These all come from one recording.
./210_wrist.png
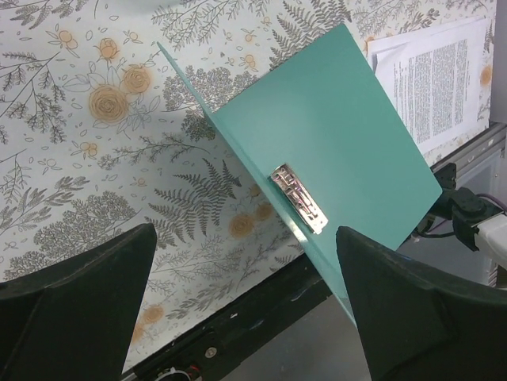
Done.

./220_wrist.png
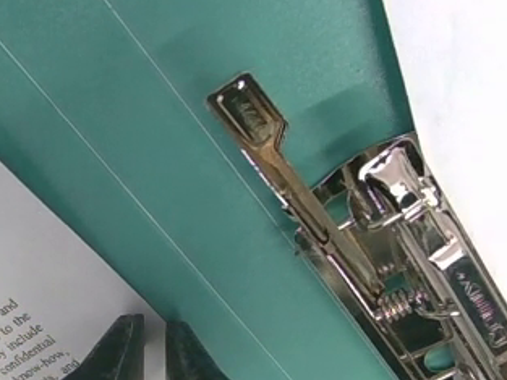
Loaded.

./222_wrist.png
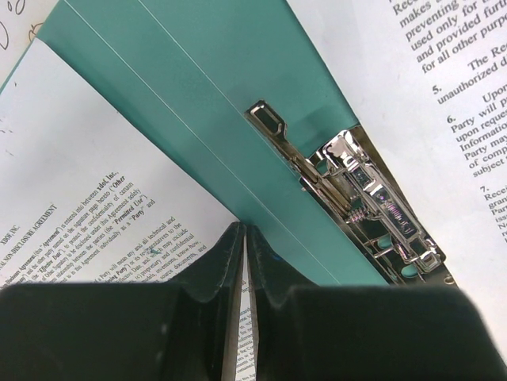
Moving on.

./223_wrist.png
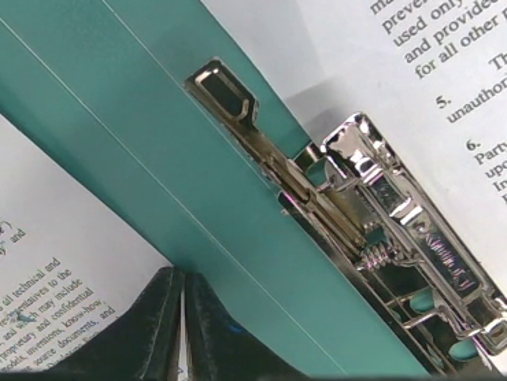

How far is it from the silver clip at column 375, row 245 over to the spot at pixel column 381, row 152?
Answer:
About 2.5 centimeters
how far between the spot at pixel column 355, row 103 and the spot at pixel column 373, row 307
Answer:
About 5.4 centimeters
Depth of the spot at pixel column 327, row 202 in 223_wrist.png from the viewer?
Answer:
About 13.3 centimeters
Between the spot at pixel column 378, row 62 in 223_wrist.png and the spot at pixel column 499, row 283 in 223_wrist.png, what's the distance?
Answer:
About 7.3 centimeters
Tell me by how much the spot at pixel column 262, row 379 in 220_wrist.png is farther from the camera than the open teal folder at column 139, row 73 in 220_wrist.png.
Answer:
About 3.3 centimeters
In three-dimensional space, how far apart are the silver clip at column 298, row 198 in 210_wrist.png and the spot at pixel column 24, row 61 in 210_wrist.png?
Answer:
About 32.3 centimeters
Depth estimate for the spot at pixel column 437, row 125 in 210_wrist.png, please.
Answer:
About 60.9 centimeters
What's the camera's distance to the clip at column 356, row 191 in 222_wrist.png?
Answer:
About 13.1 centimeters
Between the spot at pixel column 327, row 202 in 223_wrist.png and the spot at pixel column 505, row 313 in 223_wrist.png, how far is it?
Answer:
About 5.5 centimeters
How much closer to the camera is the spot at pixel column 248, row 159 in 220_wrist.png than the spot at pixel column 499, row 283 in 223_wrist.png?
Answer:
2.8 centimeters
